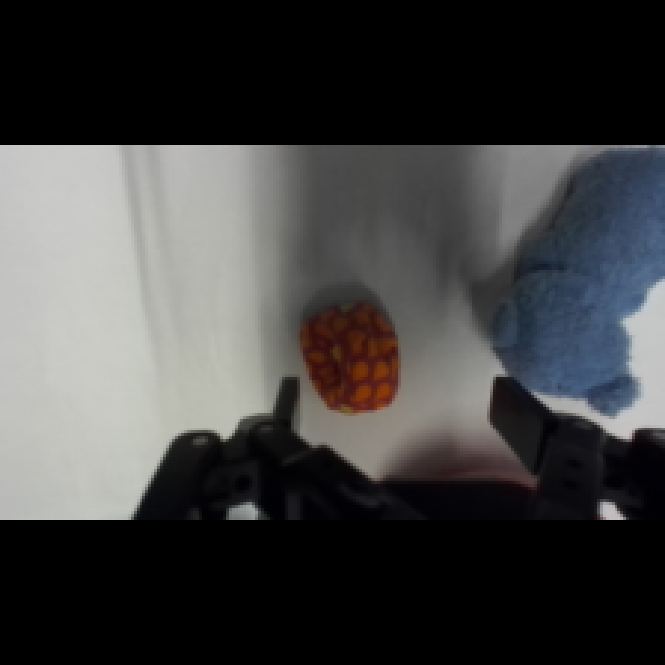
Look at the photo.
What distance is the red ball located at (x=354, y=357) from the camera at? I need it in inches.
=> 8
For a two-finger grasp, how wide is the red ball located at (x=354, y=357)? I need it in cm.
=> 6
